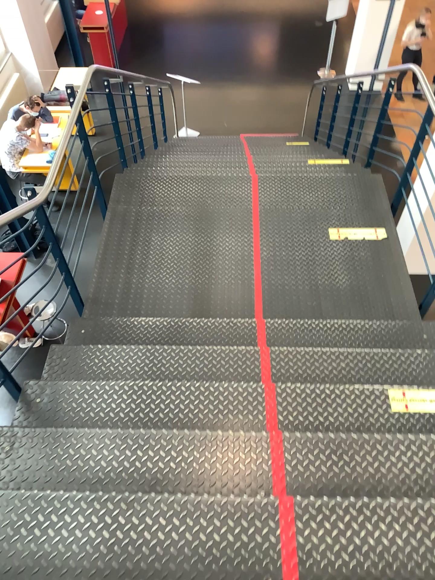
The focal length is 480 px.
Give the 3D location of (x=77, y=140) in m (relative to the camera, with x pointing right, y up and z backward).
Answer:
(-0.92, 0.95, -3.18)

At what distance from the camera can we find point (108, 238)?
350cm

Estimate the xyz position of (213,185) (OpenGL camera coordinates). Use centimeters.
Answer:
(-3, 79, -388)

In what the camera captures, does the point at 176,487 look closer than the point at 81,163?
Yes

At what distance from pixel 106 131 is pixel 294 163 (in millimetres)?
1746

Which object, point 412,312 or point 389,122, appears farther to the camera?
point 389,122

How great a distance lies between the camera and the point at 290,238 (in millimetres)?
3479

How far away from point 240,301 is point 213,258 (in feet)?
1.44

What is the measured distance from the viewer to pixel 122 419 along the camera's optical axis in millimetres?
2047

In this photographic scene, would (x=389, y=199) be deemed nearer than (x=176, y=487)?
No

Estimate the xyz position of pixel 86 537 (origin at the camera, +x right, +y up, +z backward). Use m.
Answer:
(-0.41, -0.79, -1.51)

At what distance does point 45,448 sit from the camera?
187 centimetres

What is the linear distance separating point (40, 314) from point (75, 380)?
42 cm

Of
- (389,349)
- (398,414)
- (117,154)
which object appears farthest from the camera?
(117,154)

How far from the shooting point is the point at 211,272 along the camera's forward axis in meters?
3.30

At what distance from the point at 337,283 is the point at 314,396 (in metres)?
1.20

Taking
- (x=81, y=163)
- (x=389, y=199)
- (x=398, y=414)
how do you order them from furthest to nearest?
(x=389, y=199) > (x=81, y=163) > (x=398, y=414)

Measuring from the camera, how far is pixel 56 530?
152 cm

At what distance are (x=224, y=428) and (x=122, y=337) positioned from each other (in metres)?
0.97

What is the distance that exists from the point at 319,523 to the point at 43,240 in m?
1.88

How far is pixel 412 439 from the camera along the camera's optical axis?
1.91 meters

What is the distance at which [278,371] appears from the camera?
2.42 m

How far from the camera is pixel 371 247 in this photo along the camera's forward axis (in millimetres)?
3432
